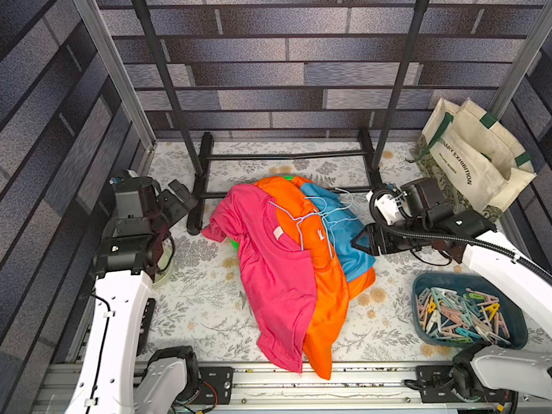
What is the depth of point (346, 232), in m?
0.87
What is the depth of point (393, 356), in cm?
79.5
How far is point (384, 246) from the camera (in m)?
0.68
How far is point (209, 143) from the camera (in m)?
1.19
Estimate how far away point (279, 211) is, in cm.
91.7
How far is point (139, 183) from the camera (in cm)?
56.0
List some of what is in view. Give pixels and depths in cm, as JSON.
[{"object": "black clothes rack", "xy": [369, 156], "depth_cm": 115.1}]
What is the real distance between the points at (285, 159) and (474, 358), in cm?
75.2
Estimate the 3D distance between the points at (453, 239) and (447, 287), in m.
0.39
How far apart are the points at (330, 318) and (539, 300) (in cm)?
42.1
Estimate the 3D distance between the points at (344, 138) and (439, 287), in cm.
60.5
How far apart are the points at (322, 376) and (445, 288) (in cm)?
38.0
